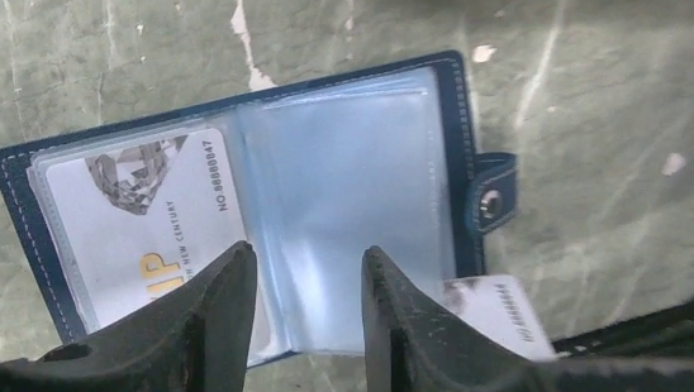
What's the distance between the surface at <654, 39> and the surface at <236, 382>?
Answer: About 20.4 cm
Distance of the surface at <167, 374> from the lens?
Answer: About 7.1 cm
Estimate the distance between the camera and the surface at <96, 301>.
Answer: About 17.7 cm
I want to know how far the surface at <666, 248> is from the camera.
Answer: About 25.3 cm
Let me know the depth of the surface at <352, 383>.
Answer: About 23.0 cm
